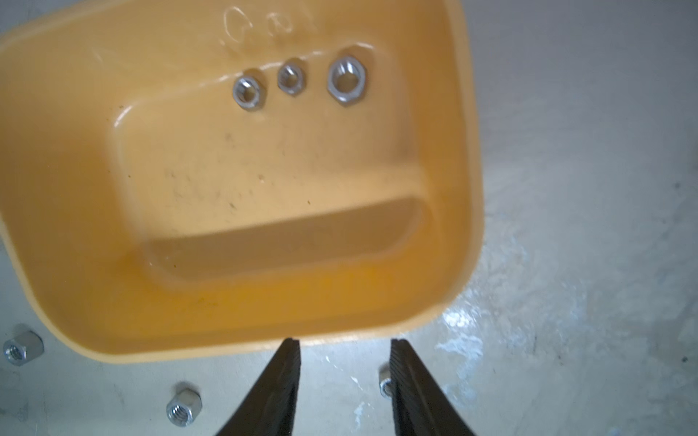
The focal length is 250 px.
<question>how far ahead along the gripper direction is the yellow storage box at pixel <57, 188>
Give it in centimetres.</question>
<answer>Approximately 8.0 centimetres.</answer>
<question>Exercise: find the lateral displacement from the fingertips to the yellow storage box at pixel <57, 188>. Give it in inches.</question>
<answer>7.2 inches left or so.</answer>
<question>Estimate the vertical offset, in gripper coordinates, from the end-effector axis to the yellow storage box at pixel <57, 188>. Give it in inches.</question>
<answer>You'd move 1.3 inches up.</answer>
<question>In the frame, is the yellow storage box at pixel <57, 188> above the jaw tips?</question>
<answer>Yes.</answer>
